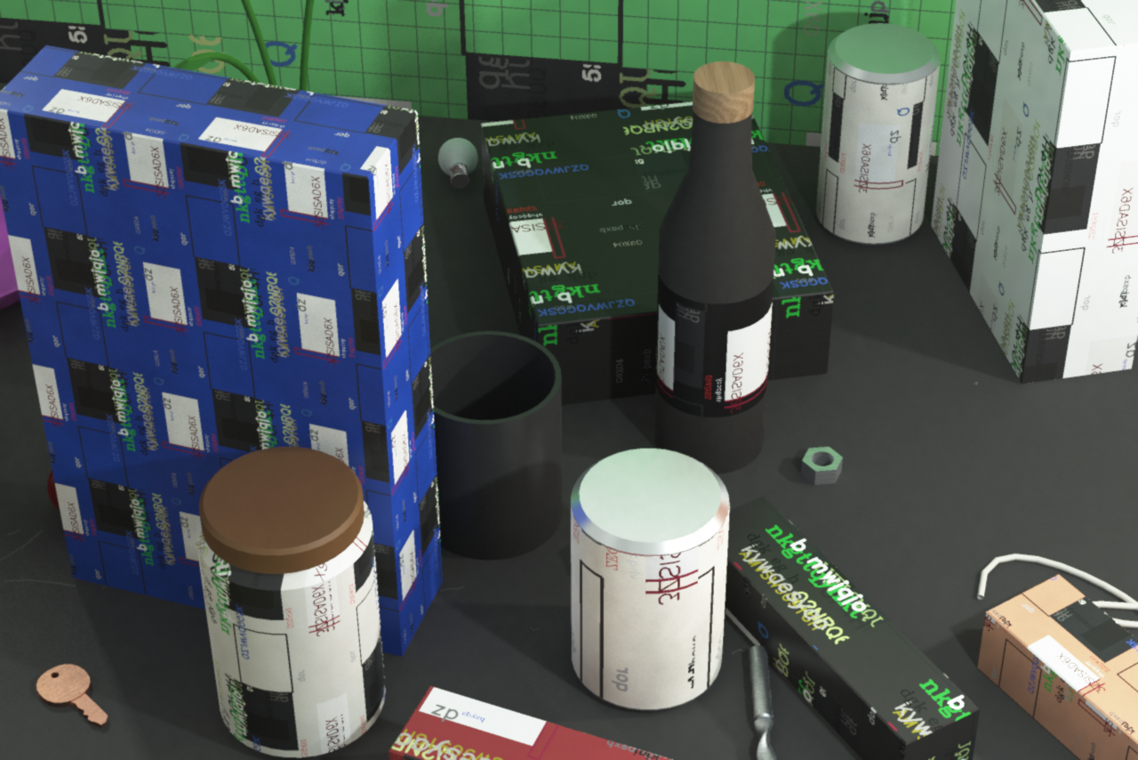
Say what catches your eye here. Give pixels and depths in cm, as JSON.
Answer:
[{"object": "key", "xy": [70, 691], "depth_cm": 113.9}, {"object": "nut", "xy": [827, 467], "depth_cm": 125.5}]

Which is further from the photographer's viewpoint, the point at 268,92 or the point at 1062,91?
the point at 1062,91

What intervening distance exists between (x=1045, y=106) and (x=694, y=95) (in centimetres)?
20.9

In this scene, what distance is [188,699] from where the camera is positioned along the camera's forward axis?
3.736 feet

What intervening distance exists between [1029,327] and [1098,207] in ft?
0.271

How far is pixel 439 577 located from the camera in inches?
47.04

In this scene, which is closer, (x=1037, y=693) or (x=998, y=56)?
(x=1037, y=693)

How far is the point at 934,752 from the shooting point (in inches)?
42.54

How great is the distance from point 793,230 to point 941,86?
0.686ft

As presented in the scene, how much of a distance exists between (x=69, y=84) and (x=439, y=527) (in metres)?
0.292

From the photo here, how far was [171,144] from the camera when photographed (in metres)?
1.006

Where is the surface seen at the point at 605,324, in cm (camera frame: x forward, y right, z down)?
(128.3, 2.0, -3.0)

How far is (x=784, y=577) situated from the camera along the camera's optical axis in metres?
1.149

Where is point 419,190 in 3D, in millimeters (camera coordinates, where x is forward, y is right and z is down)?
(1048, -67, -85)

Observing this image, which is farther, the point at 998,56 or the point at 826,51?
the point at 826,51

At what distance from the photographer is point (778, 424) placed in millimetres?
1299

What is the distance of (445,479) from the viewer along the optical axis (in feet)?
3.900

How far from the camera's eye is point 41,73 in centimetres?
105.0
